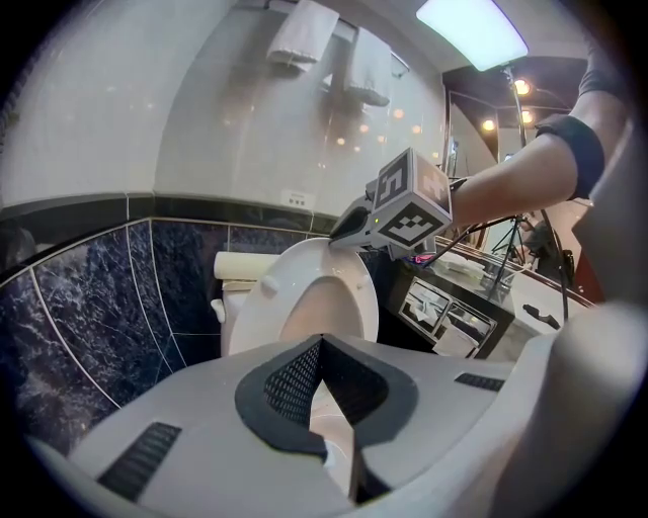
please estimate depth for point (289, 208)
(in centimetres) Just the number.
43.0
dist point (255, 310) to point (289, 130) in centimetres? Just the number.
45.9
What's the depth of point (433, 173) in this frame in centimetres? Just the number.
12.8
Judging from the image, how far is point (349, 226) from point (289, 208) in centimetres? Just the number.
23.2
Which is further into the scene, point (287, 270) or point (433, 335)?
point (433, 335)
